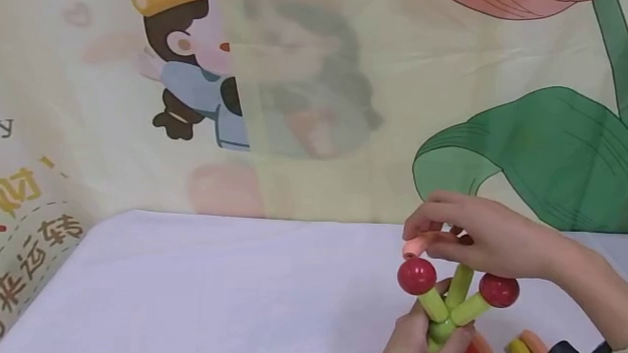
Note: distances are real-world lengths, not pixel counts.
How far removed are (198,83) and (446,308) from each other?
0.390 m

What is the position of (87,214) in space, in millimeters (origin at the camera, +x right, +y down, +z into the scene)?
(-333, 60, 780)

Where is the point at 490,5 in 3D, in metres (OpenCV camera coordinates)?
(0.172, -0.186, 0.430)

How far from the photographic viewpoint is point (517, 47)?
1.506 feet

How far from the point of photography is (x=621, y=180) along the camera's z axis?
1.876 ft

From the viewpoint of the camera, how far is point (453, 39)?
1.518 feet

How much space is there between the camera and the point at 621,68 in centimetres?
45.7

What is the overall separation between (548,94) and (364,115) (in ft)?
0.700

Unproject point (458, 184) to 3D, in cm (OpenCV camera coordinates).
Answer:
(19.1, 1.3, 61.1)

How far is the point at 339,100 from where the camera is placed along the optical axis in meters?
0.540

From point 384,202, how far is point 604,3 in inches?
15.31

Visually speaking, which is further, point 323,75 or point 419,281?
point 323,75

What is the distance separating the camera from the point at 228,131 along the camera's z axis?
62.0 centimetres

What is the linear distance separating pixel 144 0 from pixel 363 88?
24.8 cm

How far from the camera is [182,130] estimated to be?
2.058 feet

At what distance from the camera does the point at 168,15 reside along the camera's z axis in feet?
1.698

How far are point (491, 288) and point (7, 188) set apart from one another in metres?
0.643

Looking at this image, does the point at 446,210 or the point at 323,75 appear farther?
the point at 323,75

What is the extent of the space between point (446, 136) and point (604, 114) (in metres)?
0.187

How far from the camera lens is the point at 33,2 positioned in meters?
0.519
